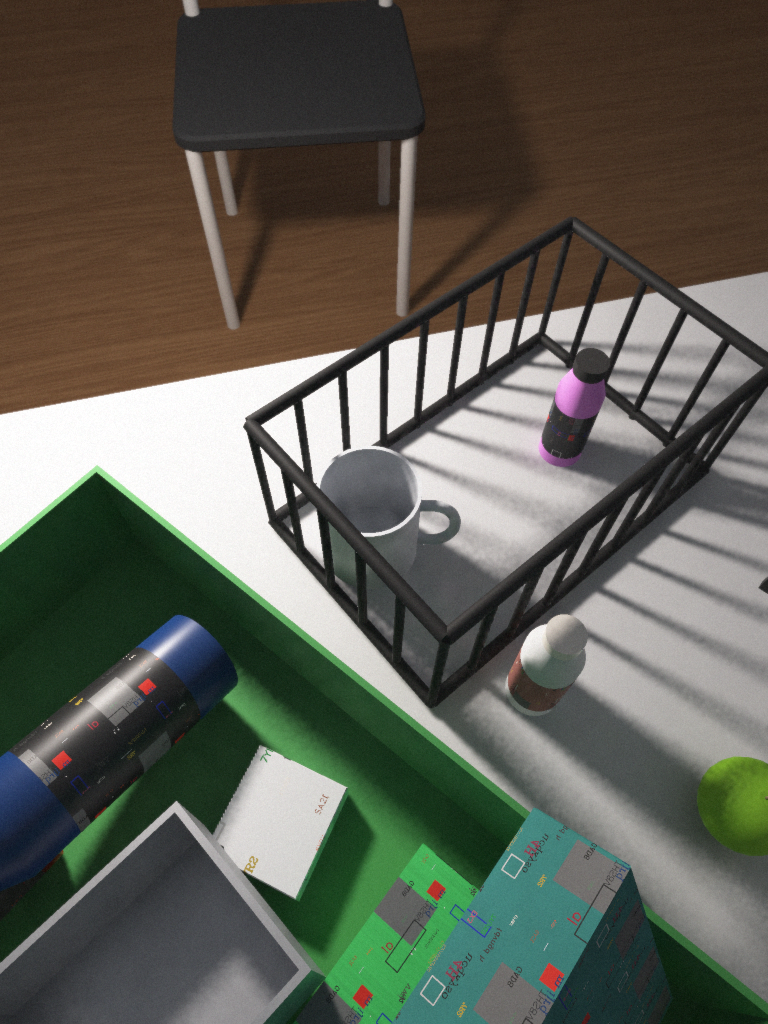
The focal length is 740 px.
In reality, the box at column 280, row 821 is 7.8 cm wide.
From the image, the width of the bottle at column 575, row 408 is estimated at 4.1 cm.
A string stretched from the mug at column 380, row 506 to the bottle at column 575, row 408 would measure 20.4 cm.
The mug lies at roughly 72.4 cm from the camera.
